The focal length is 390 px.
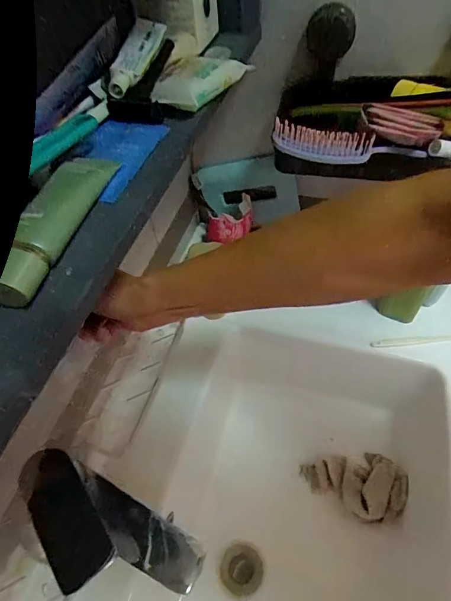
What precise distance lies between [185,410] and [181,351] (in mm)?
101

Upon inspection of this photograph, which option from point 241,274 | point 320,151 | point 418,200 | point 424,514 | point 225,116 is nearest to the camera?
point 418,200

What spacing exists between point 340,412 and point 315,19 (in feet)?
1.798

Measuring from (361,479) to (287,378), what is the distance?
0.599ft

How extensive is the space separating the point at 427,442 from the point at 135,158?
23.52 inches

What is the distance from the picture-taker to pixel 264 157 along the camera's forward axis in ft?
1.943

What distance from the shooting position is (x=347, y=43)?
44.6 centimetres

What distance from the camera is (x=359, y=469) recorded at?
0.581 meters

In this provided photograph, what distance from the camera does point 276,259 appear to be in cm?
29.1

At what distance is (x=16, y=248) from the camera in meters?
0.214

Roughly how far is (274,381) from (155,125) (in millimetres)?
458

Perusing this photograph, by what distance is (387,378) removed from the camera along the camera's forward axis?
2.012 ft

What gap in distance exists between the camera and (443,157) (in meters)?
0.424

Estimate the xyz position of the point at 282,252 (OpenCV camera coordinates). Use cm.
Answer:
(4.2, -3.5, 28.8)

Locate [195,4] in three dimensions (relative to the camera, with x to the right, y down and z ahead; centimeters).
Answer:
(-2.9, -28.4, 37.4)

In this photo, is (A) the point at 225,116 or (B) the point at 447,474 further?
(B) the point at 447,474

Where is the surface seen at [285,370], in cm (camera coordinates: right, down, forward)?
(10.0, 11.7, 65.1)

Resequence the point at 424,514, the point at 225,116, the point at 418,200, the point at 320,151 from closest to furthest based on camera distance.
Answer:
the point at 418,200 → the point at 320,151 → the point at 225,116 → the point at 424,514

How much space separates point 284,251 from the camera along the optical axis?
0.287 m

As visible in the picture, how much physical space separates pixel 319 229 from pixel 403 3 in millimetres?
312

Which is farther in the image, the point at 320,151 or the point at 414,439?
the point at 414,439

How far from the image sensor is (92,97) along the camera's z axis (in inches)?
13.44

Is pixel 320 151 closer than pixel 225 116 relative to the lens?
Yes
